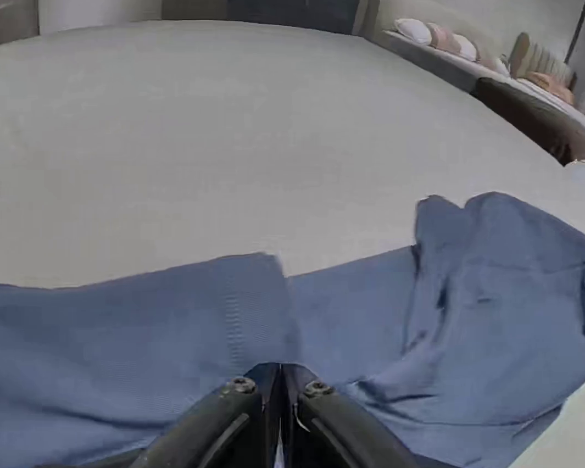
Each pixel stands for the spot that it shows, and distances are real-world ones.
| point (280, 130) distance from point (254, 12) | 267.0 cm |
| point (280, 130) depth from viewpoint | 31.3 cm |
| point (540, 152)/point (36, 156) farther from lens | point (540, 152) |
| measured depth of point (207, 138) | 27.8 cm |
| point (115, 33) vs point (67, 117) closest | point (67, 117) |
